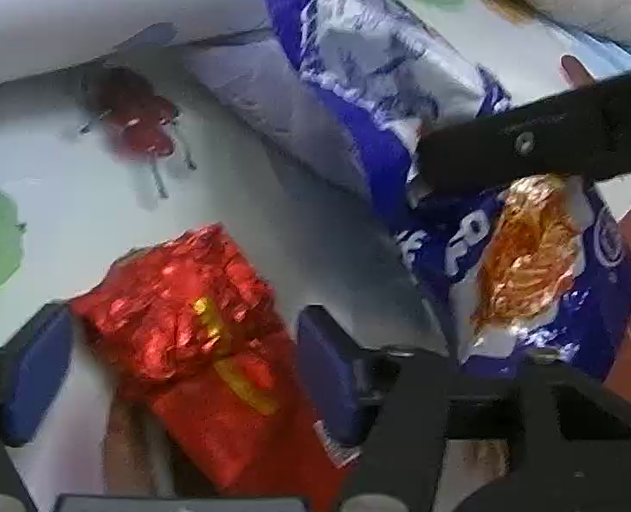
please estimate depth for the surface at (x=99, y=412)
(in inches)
6.2
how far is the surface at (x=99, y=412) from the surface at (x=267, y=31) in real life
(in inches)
5.9
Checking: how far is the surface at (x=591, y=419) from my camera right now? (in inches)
3.6
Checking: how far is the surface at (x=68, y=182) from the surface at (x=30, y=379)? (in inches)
4.3
